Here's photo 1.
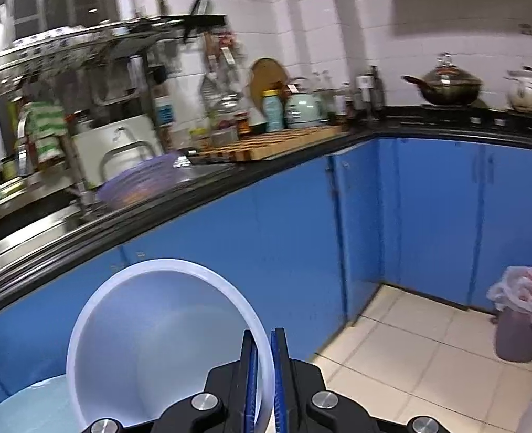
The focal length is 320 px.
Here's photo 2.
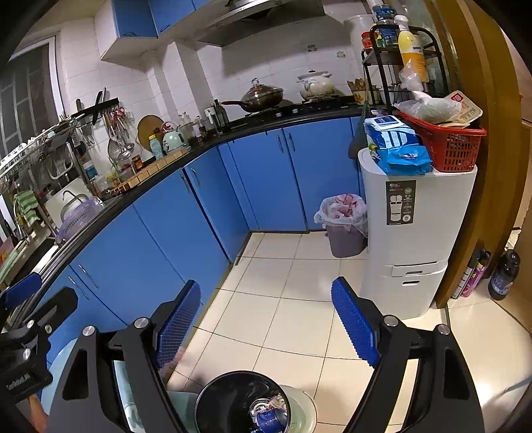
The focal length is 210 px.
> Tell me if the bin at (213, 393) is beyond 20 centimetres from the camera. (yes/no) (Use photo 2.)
Yes
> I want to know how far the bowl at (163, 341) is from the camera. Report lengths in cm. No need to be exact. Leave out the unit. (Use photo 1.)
14
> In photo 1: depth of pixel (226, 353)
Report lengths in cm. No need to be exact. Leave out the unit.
14
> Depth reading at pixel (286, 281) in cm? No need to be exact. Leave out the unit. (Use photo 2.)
116
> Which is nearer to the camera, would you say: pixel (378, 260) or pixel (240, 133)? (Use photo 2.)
pixel (378, 260)
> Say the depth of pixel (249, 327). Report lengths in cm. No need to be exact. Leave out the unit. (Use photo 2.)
96
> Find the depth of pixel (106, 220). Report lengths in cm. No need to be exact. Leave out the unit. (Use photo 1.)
63
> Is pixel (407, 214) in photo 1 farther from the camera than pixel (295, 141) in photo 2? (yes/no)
Yes
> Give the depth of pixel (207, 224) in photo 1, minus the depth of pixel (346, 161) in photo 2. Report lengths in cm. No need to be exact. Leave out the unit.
-30
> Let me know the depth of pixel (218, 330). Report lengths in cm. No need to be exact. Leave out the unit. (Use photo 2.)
99
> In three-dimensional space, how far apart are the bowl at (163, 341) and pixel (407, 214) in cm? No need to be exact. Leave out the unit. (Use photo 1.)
135
